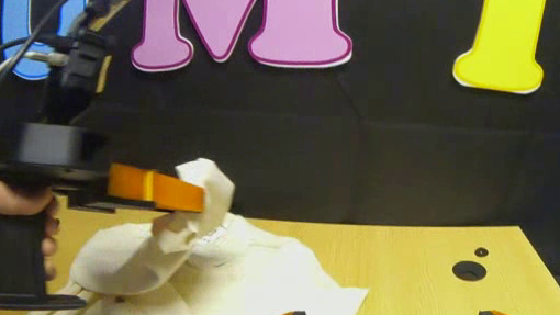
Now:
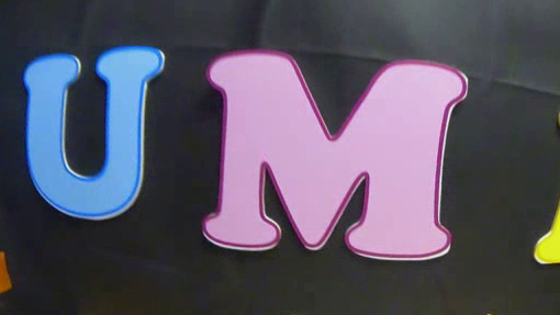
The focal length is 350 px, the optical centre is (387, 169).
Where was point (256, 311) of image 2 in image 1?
[182, 138]
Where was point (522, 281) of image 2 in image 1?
[448, 108]
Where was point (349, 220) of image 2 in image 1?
[251, 30]
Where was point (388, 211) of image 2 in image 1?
[286, 18]
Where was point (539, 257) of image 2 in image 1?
[460, 77]
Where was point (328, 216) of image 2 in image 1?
[232, 28]
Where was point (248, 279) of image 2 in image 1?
[172, 102]
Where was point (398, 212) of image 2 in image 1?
[296, 19]
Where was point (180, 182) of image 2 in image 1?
[115, 28]
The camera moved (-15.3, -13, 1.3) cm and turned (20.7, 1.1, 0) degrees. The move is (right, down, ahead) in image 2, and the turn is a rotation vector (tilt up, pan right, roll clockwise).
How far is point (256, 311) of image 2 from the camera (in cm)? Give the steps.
In image 1: (182, 138)
Lens distortion: too large to triangulate
Depth ≈ 49.0 cm
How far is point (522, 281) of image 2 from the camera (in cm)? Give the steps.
In image 1: (448, 108)
Lens distortion: too large to triangulate
Depth ≈ 53.6 cm
